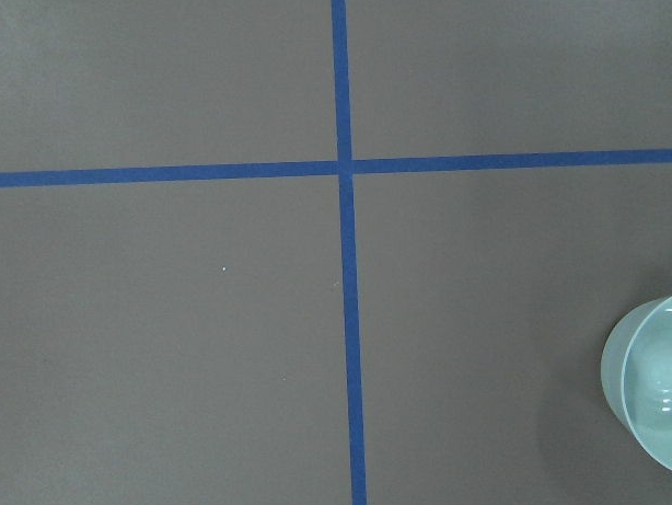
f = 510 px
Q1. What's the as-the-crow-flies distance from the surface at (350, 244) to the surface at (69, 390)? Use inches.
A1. About 8.3 inches

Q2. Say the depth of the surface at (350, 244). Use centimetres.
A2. About 34.7 centimetres

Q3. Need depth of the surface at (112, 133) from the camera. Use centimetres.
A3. About 34.1 centimetres

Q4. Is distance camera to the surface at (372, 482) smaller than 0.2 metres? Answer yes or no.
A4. No

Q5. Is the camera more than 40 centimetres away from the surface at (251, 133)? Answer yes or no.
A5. No

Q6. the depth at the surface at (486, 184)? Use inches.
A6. About 13.9 inches

